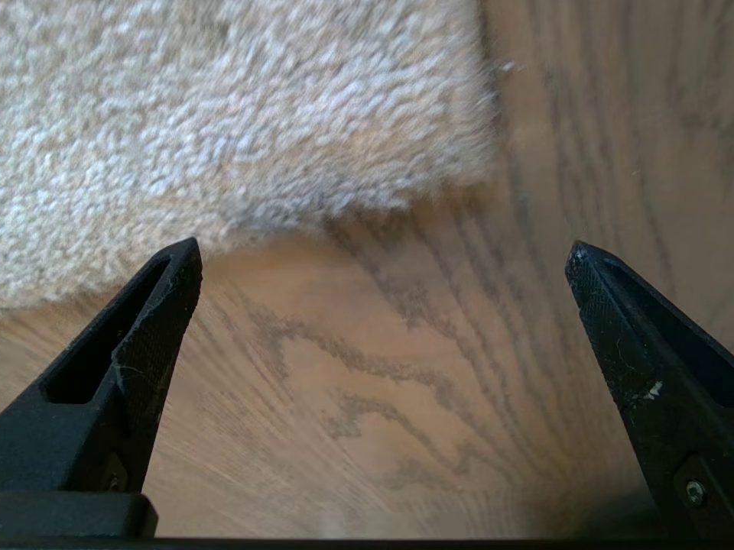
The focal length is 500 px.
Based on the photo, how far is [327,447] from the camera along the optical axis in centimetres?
30.8

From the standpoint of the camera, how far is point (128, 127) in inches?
4.94

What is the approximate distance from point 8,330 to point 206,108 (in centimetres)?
14.0

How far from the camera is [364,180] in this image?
14.8cm

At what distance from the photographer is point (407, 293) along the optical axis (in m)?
0.20

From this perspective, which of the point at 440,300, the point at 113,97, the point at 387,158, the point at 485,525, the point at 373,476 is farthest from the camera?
the point at 485,525

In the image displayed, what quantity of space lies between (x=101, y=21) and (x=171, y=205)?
0.05m

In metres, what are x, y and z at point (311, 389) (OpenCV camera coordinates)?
(-0.029, 0.059, 0.251)

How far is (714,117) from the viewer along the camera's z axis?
14.9 centimetres

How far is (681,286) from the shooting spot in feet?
0.69

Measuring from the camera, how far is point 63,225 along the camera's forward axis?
14.7 centimetres

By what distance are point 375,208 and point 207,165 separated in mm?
54

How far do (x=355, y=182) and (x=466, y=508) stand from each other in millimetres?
371

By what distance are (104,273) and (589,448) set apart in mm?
323

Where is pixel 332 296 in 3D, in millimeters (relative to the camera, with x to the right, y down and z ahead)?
(-14, 9, 196)

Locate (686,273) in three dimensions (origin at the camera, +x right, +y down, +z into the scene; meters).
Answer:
(0.129, -0.001, 0.204)

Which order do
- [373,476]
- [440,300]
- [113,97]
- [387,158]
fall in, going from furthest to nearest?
1. [373,476]
2. [440,300]
3. [387,158]
4. [113,97]

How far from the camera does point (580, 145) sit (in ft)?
0.50

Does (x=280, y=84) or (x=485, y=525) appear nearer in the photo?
(x=280, y=84)

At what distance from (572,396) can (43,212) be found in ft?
0.88

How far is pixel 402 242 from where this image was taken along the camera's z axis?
17.7cm

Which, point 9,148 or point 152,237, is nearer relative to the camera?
point 9,148

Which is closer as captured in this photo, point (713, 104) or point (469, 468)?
point (713, 104)
